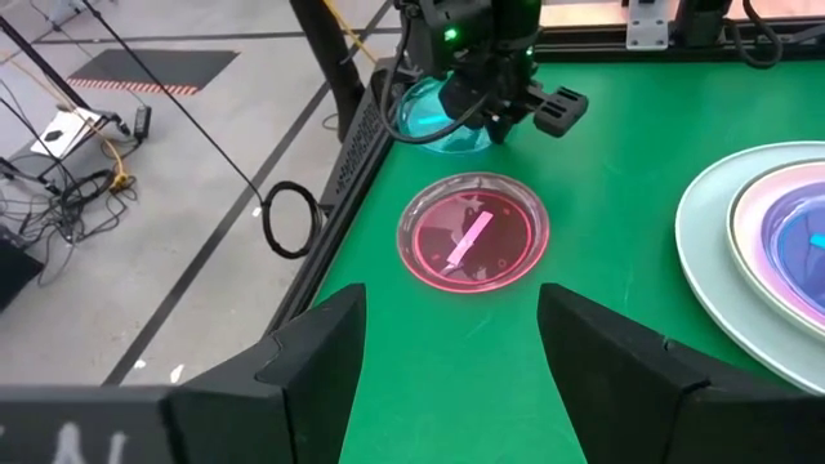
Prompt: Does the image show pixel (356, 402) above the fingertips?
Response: no

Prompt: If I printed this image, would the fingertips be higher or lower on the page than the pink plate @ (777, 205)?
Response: lower

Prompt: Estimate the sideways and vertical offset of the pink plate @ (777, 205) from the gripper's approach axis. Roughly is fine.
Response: right 297 millimeters, then down 40 millimeters

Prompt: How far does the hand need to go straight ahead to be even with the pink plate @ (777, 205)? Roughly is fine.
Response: around 243 millimeters

